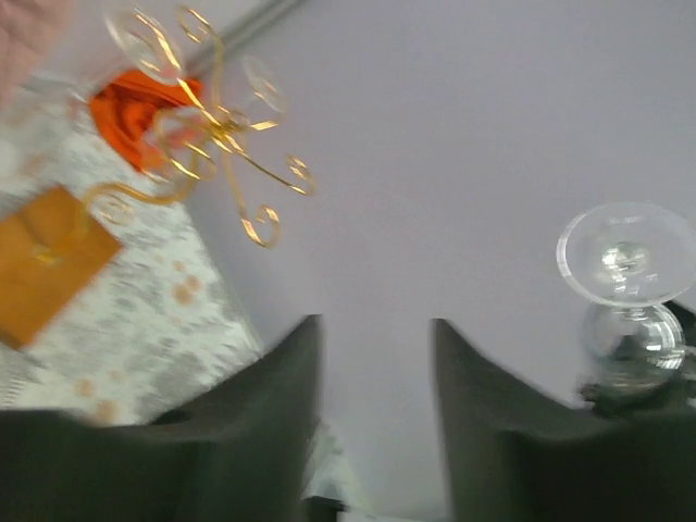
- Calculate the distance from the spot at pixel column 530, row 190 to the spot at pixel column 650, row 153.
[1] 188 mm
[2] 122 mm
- 1
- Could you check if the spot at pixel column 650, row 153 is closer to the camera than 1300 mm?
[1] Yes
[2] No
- 1
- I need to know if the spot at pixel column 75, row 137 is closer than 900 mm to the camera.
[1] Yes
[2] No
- 1
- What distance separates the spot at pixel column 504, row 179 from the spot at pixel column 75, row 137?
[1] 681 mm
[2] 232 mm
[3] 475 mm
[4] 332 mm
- 1
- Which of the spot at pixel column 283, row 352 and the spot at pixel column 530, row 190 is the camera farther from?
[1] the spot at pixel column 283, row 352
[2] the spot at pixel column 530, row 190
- 2
